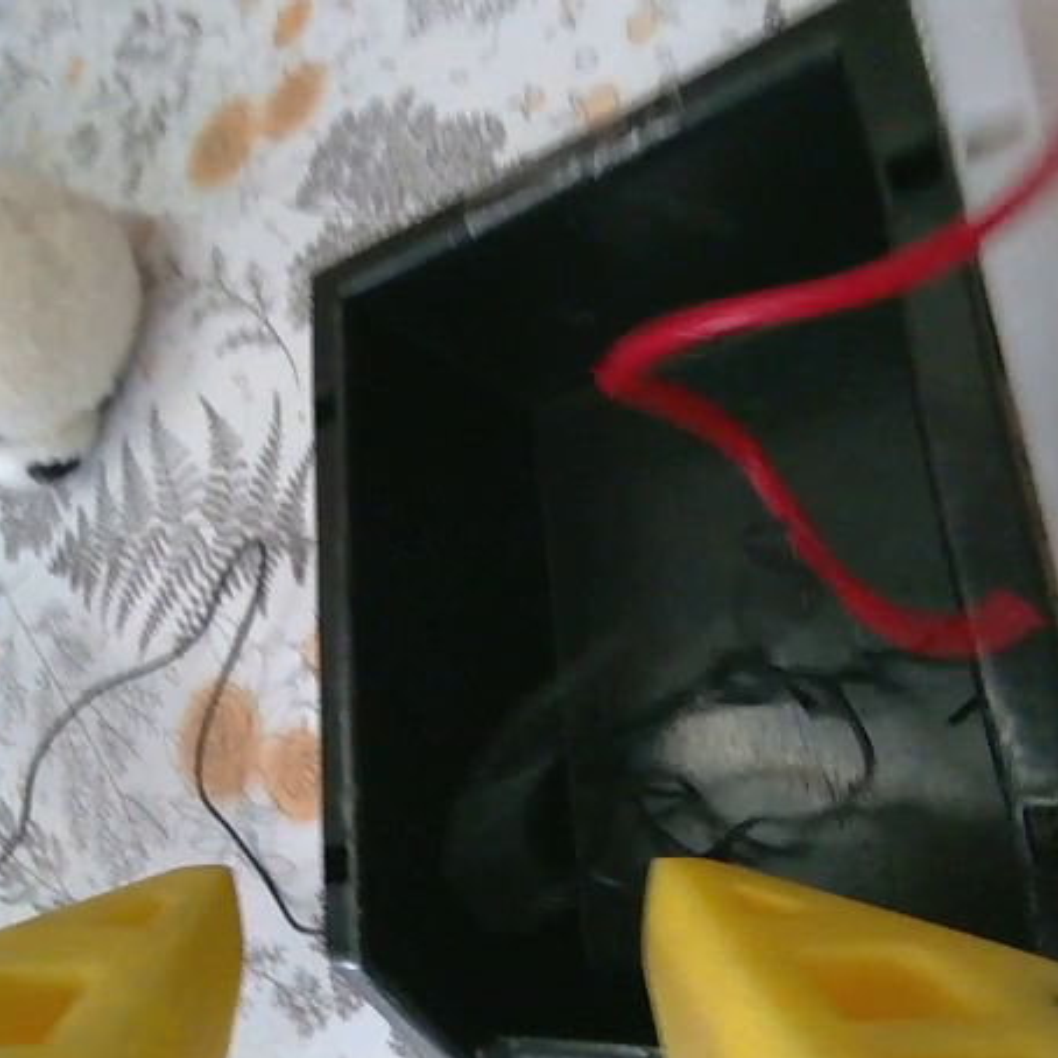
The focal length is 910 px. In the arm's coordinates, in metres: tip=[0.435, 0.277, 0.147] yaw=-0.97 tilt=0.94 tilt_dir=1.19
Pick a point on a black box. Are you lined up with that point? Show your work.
Black box: pixel (383, 586)
Spot straight below the gripper: (804, 863)
Error right in the picture ~ -0.056 m
Error up in the picture ~ 0.055 m
Picture right, in the arm's axes = (cos(yaw), sin(yaw)) = (cos(-0.97), sin(-0.97)) = (0.565, -0.825)
Picture up, in the arm's axes = (-sin(yaw), cos(yaw)) = (0.825, 0.565)
Move = error right * picture right + error up * picture up = -0.056 * (0.565, -0.825) + 0.055 * (0.825, 0.565) = (0.014, 0.077) m
New position = tip + move = (0.435, 0.277) + (0.014, 0.077) = (0.449, 0.354) m
Length of the move = sqrt(0.014**2 + 0.077**2) = 0.078 m
Lined up (within 0.02 m)? 0.078 >= 0.02, so no
